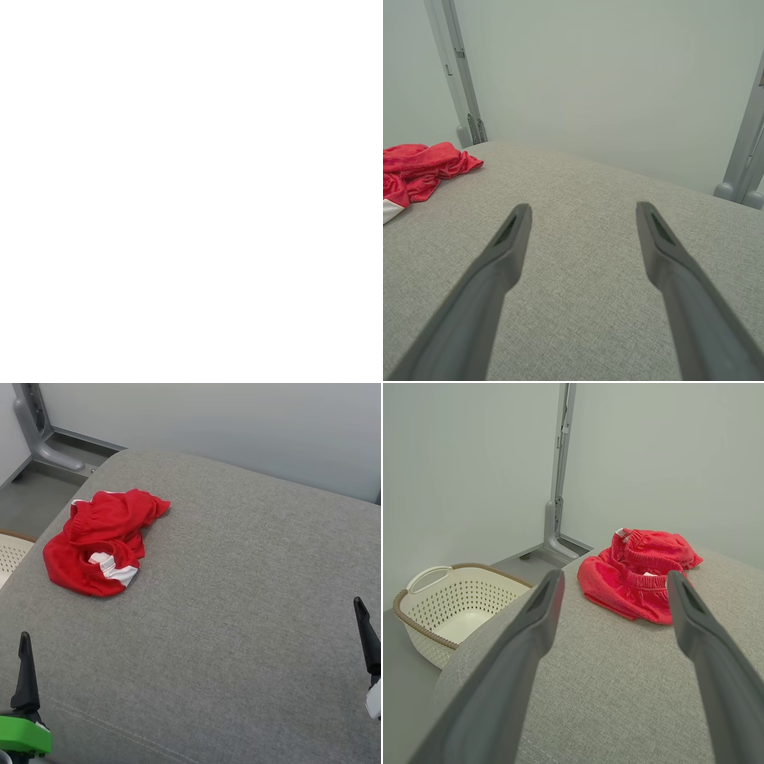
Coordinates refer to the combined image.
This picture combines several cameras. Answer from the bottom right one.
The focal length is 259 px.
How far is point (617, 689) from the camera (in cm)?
23.7
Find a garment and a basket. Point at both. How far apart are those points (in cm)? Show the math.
Garment: pixel (633, 578), depth ≈ 31.0 cm
Basket: pixel (454, 605), depth ≈ 69.4 cm
Offset in the image plane ≈ 45.5 cm
Depth offset = 69.4 - 31.0 = 38.4 cm
Total distance = sqrt(offset in the image plane^2 + depth offset^2) = sqrt(45.5^2 + 38.4^2) = 59.5 cm
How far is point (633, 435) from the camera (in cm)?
83.1
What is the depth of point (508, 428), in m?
0.69
